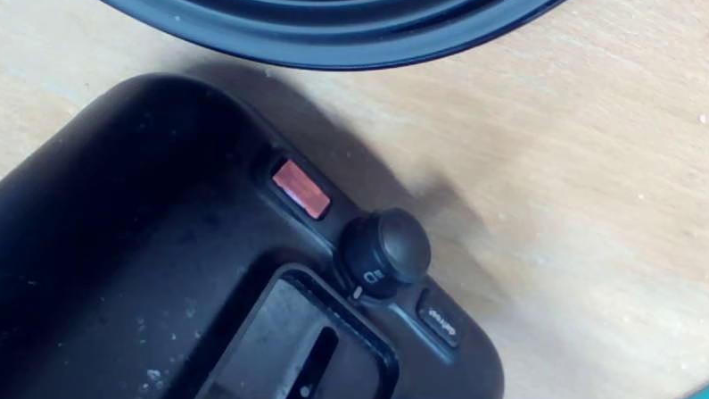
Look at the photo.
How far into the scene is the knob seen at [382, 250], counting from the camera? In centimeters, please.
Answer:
27.9 centimetres
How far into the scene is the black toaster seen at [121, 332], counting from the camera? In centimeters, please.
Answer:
21.8 centimetres
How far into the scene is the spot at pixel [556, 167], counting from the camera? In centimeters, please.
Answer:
30.1 centimetres
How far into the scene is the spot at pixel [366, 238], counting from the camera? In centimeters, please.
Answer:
28.3 centimetres
